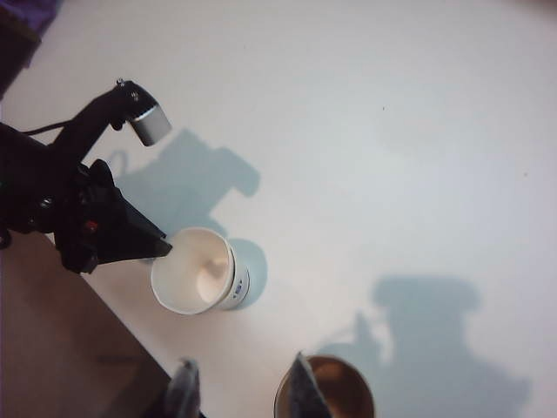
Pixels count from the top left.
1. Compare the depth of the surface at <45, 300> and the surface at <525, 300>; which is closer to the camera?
the surface at <525, 300>
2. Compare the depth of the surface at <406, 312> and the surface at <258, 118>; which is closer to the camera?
the surface at <406, 312>
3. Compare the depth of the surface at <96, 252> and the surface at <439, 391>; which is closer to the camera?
the surface at <96, 252>
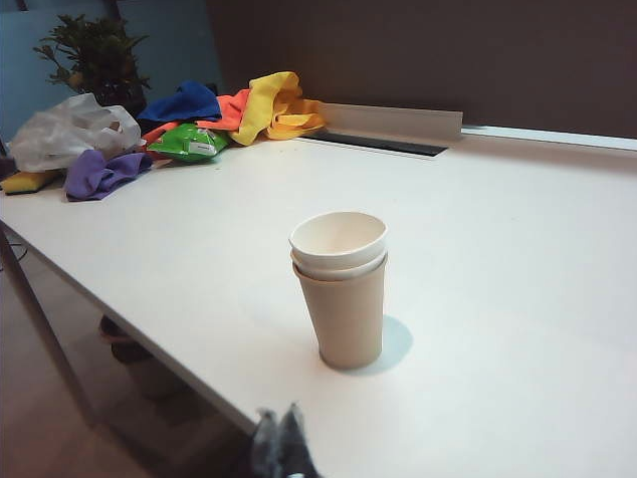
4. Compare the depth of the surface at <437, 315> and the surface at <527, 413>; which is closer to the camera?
the surface at <527, 413>
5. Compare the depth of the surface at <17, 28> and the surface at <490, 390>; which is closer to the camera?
the surface at <490, 390>
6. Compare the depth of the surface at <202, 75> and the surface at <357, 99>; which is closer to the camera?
the surface at <357, 99>
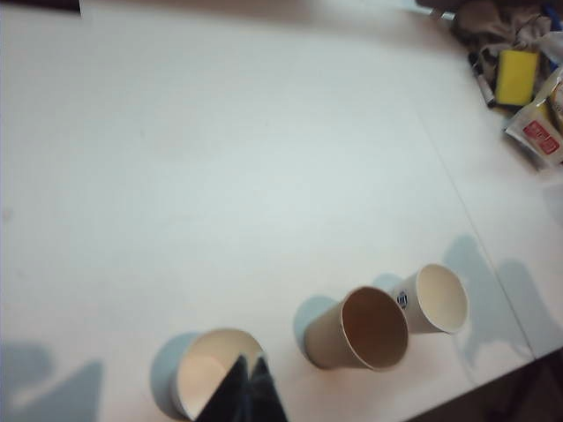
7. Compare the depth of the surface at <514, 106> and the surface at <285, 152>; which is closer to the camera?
the surface at <285, 152>
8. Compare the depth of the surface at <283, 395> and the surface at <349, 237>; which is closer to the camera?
the surface at <283, 395>
